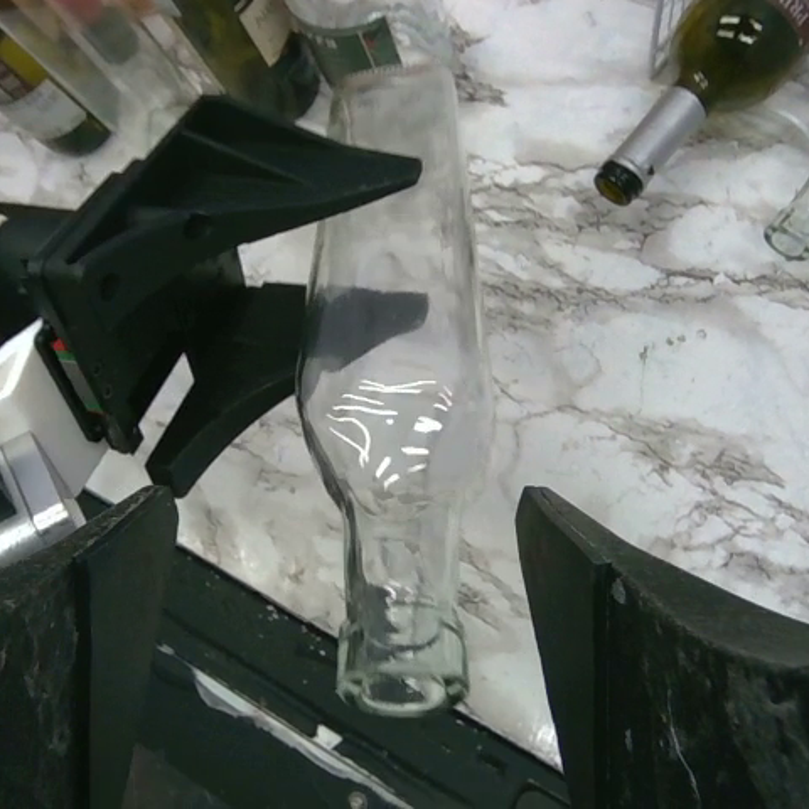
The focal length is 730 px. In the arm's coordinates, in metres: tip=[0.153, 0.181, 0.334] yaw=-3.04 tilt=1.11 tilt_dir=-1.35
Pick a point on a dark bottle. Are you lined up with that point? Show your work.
Dark bottle: pixel (243, 41)
Going straight down, the gripper lands at: (415, 523)
Error right in the picture ≈ -0.131 m
Error up in the picture ≈ 0.311 m
Picture right, in the arm's axes = (cos(yaw), sin(yaw)) = (cos(-3.04), sin(-3.04)) = (-0.995, -0.101)
Picture up, in the arm's axes = (-sin(yaw), cos(yaw)) = (0.101, -0.995)
Move = error right × picture right + error up × picture up = -0.131 × (-0.995, -0.101) + 0.311 × (0.101, -0.995) = (0.162, -0.296) m
Target = tip + move = (0.153, 0.181) + (0.162, -0.296) = (0.315, -0.115) m
Length of the move = √(0.162² + (-0.296)²) = 0.337 m
Lined up (within 0.02 m)? 0.337 ≥ 0.02, so no
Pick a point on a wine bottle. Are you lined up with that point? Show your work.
Wine bottle: pixel (745, 41)
Going straight down, the gripper lands at: (415, 523)
Error right in the picture ≈ 0.161 m
Error up in the picture ≈ 0.276 m
Picture right, in the arm's axes = (cos(yaw), sin(yaw)) = (cos(-3.04), sin(-3.04)) = (-0.995, -0.101)
Picture up, in the arm's axes = (-sin(yaw), cos(yaw)) = (0.101, -0.995)
Move = error right × picture right + error up × picture up = 0.161 × (-0.995, -0.101) + 0.276 × (0.101, -0.995) = (-0.132, -0.291) m
Target = tip + move = (0.153, 0.181) + (-0.132, -0.291) = (0.021, -0.110) m
Length of the move = √((-0.132)² + (-0.291)²) = 0.320 m
Lined up (within 0.02 m)? 0.320 ≥ 0.02, so no
